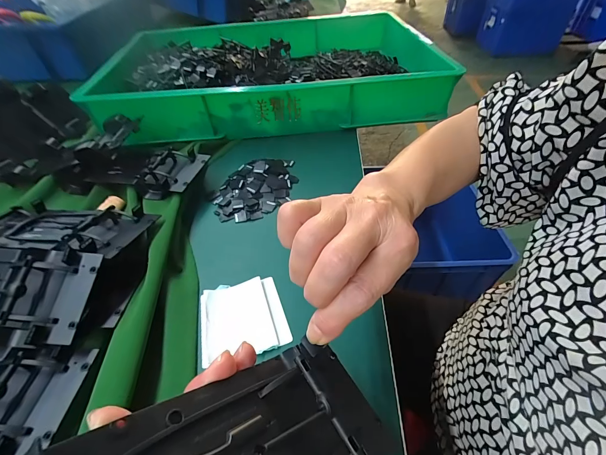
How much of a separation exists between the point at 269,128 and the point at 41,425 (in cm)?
40.8

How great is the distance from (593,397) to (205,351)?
265 mm

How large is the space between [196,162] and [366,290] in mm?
307

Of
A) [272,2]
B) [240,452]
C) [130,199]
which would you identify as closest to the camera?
[240,452]

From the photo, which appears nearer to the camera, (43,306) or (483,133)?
(43,306)

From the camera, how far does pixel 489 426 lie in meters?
0.276

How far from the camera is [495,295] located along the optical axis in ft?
1.199

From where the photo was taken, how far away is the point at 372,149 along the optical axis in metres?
1.716

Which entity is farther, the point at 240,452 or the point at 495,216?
the point at 495,216

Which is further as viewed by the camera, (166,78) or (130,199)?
(166,78)

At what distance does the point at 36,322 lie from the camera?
23.0 cm

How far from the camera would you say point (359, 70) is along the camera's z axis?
56.2 centimetres

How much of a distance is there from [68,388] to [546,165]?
0.425 m

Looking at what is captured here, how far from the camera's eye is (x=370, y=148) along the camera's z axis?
1.710m

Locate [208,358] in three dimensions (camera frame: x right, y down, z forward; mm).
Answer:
(-76, 106, 244)

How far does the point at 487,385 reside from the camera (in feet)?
0.955

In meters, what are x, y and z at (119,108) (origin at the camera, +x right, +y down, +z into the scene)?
(-0.250, -0.161, 0.420)

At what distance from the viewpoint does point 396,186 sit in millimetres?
238

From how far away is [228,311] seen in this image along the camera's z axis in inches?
10.71

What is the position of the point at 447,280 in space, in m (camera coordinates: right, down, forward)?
(0.435, 0.161, 0.896)

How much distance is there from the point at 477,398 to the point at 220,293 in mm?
272

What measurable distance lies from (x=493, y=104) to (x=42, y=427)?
0.455 metres

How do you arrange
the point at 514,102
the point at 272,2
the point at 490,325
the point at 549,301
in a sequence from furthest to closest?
the point at 272,2 > the point at 490,325 > the point at 514,102 > the point at 549,301
